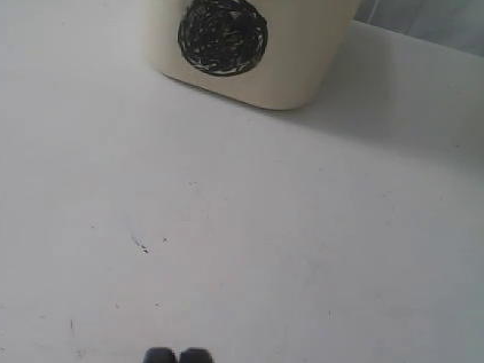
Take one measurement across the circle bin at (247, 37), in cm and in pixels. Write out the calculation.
Real size ≈ 15.1 cm
Edges: (145, 49), (336, 49)
Size in the image = 336 - 145 = 191 px
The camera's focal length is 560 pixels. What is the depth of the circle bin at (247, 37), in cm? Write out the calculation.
Depth = focal length · real size / size in the image = 560 · 15.1 / 191 = 44.3 cm
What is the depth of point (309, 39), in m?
0.41
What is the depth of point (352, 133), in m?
0.47
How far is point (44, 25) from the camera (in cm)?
49.6
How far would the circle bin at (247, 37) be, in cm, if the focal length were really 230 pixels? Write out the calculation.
Depth = focal length · real size / size in the image = 230 · 15.1 / 191 = 18.2 cm
